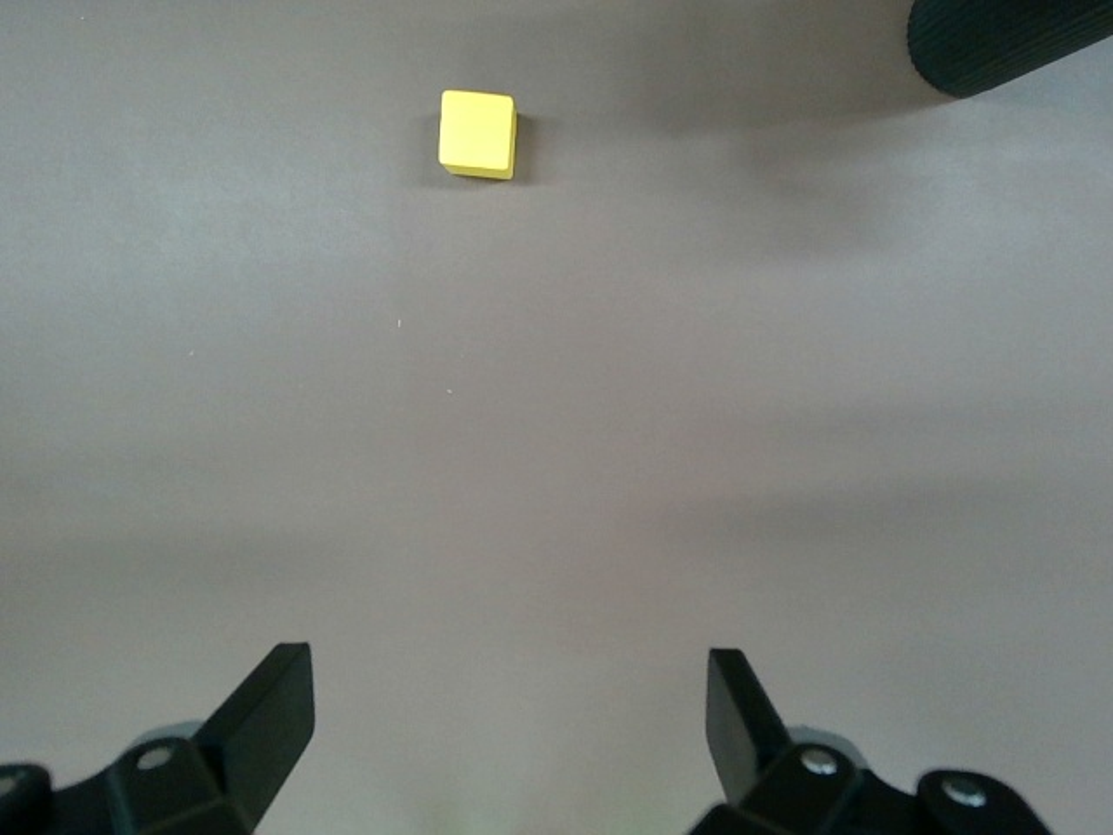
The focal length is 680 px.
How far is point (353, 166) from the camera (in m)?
0.52
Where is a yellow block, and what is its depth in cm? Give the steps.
Position in the image: (477, 120)
Endpoints: (440, 132), (514, 136)
Size in pixels = sqrt((514 - 440)^2 + (136 - 132)^2) = 74 px
Physical size: about 5.2 cm
Depth = focal length * physical size / size in pixels = 680 * 5.2 / 74 = 47.8 cm
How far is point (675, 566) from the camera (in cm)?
59.2
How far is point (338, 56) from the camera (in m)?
0.50
